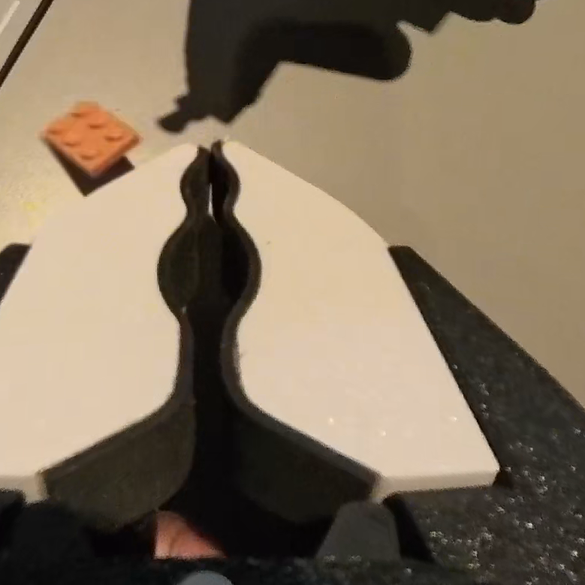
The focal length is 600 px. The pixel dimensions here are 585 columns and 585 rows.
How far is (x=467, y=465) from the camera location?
71mm

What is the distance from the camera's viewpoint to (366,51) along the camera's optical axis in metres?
0.19

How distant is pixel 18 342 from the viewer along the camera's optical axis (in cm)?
7.6

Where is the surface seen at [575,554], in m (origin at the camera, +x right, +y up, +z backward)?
(0.026, -0.023, -0.065)

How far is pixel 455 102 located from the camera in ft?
0.66

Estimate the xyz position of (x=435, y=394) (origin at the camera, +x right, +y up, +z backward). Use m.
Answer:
(0.016, -0.011, -0.078)

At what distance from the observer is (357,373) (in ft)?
0.26

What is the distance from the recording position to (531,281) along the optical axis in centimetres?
19.3

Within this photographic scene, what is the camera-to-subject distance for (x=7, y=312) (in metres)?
0.08

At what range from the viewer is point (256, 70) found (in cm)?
17.8

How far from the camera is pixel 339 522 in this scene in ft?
0.21
